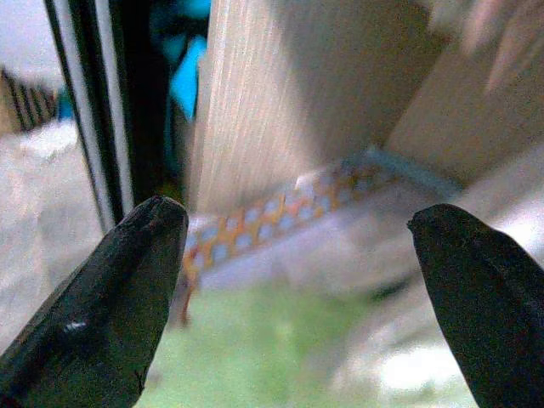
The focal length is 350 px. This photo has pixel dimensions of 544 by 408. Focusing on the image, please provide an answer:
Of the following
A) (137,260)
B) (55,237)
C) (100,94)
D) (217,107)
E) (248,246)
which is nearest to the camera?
(137,260)

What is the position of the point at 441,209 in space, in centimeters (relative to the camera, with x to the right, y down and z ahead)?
(4.6, 0.2, 9.3)

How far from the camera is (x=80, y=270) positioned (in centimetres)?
6.4

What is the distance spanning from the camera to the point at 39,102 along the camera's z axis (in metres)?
1.05

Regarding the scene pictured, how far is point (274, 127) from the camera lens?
50.2cm

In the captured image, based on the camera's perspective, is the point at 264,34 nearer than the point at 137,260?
No

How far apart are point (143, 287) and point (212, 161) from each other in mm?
453

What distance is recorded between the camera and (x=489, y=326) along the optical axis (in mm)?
69

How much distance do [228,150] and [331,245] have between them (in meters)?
0.21

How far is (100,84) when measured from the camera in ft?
1.18

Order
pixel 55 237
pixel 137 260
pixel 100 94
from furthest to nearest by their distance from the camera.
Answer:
1. pixel 55 237
2. pixel 100 94
3. pixel 137 260

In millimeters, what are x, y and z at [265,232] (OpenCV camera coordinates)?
(-11, 51, 549)

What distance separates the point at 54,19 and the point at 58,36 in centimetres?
1.6

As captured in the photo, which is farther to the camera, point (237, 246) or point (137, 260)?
point (237, 246)

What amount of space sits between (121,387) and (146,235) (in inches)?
1.16

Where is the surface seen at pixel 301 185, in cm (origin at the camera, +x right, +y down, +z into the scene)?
(5.1, -2.6, 61.6)

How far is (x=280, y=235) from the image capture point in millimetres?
541

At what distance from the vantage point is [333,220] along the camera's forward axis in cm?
54.5

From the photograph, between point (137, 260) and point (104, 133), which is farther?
point (104, 133)

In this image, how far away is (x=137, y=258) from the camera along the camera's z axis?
6.7cm

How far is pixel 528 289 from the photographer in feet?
0.20

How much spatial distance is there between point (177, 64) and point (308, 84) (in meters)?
0.18
